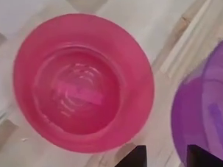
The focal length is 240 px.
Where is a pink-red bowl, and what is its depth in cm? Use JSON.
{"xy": [82, 91], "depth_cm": 23.8}
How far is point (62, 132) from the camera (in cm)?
22.2
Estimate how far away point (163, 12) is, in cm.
30.0
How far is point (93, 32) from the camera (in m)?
0.223
